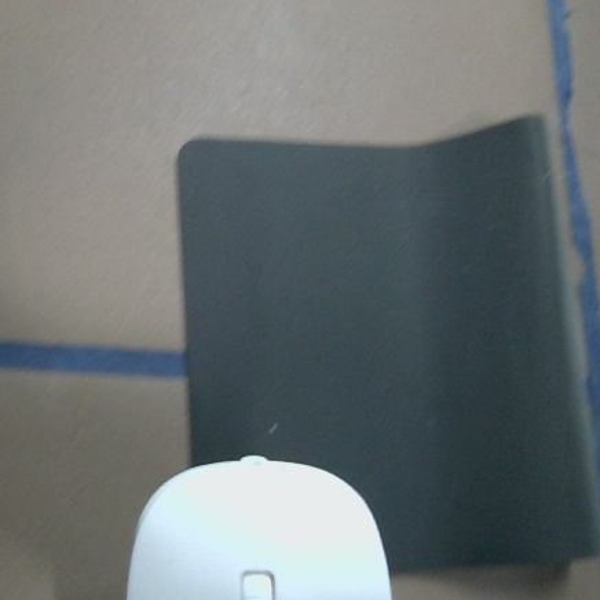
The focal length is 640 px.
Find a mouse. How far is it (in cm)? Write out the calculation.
Pixel: (251, 564)
Edges: (131, 558), (386, 558)
Span in the image = 386 - 131 = 255 px
Actual span ≈ 5.5 cm
Depth = focal length · actual span / span in the image = 640 · 5.5 / 255 = 13.8 cm
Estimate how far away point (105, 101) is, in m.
0.250
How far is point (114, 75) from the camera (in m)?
0.253
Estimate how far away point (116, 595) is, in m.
0.207
